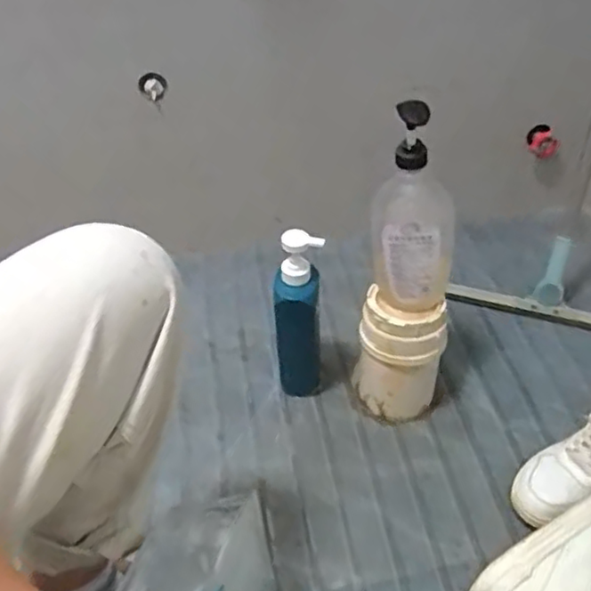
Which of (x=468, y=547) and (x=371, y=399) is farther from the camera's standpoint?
(x=371, y=399)

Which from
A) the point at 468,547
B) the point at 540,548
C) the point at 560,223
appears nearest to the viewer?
the point at 540,548

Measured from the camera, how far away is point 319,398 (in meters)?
0.939

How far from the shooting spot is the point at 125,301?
17.57 inches

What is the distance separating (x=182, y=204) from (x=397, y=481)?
544 millimetres

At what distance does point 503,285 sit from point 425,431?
34.3 centimetres

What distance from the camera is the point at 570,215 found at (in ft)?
3.902

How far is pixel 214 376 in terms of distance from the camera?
953 millimetres

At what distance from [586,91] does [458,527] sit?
2.357 ft

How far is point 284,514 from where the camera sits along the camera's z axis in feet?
2.606

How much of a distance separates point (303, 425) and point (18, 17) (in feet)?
2.376

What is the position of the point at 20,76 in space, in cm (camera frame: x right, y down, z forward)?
(-42.2, -33.7, 99.3)

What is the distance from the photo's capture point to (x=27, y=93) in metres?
1.007

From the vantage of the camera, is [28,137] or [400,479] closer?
[400,479]

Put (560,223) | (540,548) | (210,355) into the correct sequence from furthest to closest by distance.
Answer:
1. (560,223)
2. (210,355)
3. (540,548)

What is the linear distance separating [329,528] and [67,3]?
80.9cm

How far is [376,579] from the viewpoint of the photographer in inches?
29.91

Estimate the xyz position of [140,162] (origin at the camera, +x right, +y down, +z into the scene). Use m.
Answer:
(-0.249, -0.213, 1.034)

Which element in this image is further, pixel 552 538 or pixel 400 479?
pixel 400 479

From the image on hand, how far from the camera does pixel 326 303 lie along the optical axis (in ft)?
3.517

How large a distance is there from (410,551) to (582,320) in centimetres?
46.6

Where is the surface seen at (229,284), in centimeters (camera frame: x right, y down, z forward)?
(-11.2, -1.8, 109.3)

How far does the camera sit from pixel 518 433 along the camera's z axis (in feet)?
2.847
